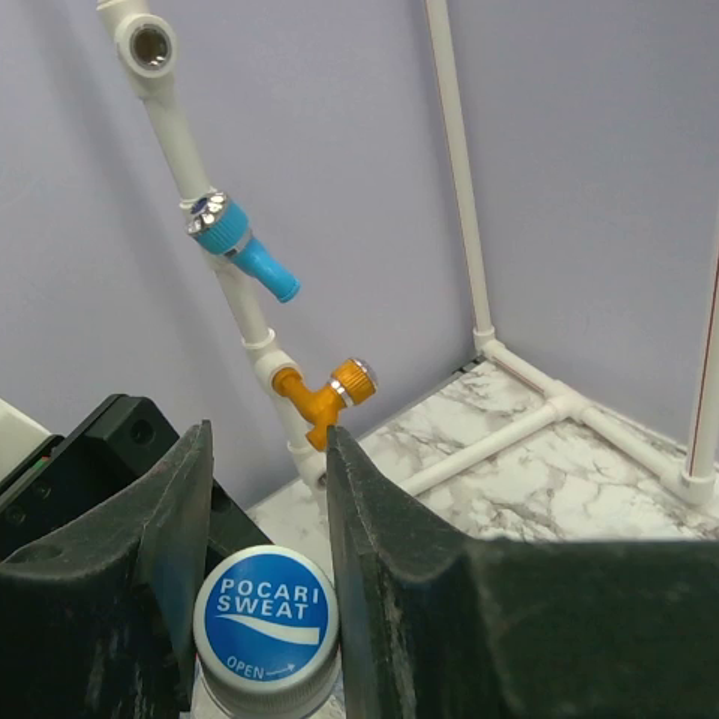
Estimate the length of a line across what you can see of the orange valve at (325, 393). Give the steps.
Actual size: about 7.1 cm
Edge pixels: (300, 411), (367, 366)
Apparent size = sqrt((367 - 300)^2 + (411 - 366)^2) = 81 px
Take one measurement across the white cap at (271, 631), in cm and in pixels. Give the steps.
Actual size: about 2.8 cm
Edge pixels: (195, 634), (337, 630)
Apparent size = sqrt((337 - 195)^2 + (634 - 630)^2) = 142 px
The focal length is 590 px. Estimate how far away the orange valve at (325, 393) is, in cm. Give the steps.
Distance from the camera = focal length * actual size / apparent size = 590 * 7.1 / 81 = 51.7 cm
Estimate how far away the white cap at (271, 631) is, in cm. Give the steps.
Distance from the camera = focal length * actual size / apparent size = 590 * 2.8 / 142 = 11.6 cm
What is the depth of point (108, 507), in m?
0.09
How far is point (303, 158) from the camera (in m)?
0.70
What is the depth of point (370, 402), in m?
0.92
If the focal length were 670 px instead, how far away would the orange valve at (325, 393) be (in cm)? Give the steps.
Distance from the camera = focal length * actual size / apparent size = 670 * 7.1 / 81 = 58.7 cm
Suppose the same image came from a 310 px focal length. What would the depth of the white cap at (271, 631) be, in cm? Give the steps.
Distance from the camera = focal length * actual size / apparent size = 310 * 2.8 / 142 = 6.1 cm
